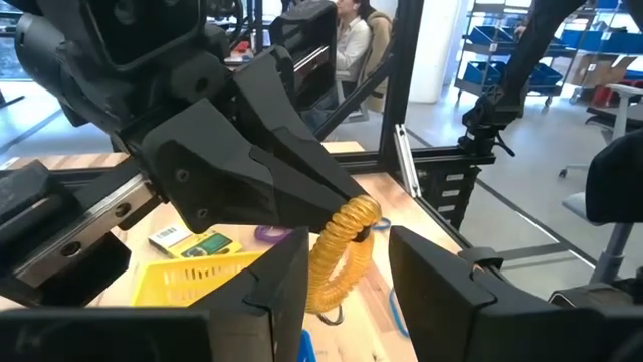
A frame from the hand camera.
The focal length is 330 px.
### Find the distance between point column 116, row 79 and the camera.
~0.12 m

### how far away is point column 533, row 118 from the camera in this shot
~4.36 m

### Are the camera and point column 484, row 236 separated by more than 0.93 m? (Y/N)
Y

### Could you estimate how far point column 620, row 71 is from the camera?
~4.36 m

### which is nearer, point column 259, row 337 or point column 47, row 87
point column 259, row 337

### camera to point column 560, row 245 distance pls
~1.92 m

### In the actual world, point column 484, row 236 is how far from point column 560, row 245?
~0.44 m

